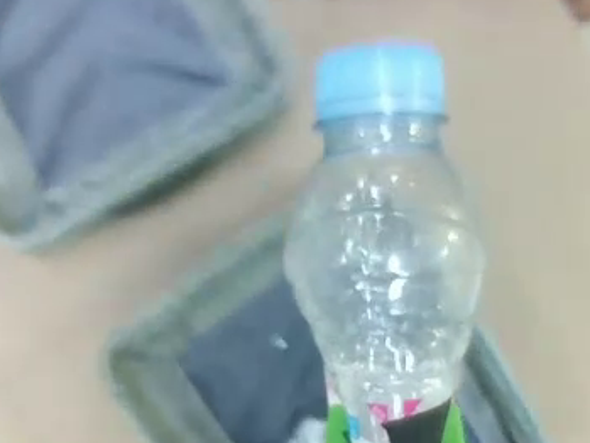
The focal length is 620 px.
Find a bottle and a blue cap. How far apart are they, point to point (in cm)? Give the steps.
Bottle: pixel (386, 256), depth ≈ 13.1 cm
Blue cap: pixel (367, 78), depth ≈ 13.5 cm
Offset across the image ≈ 4.1 cm
Depth offset = 13.5 - 13.1 = 0.4 cm
Total distance = √(offset across the image² + depth offset²) = √(4.1² + 0.4²) = 4.1 cm
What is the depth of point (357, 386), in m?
0.129
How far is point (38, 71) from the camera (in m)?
0.404
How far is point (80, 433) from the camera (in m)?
0.438
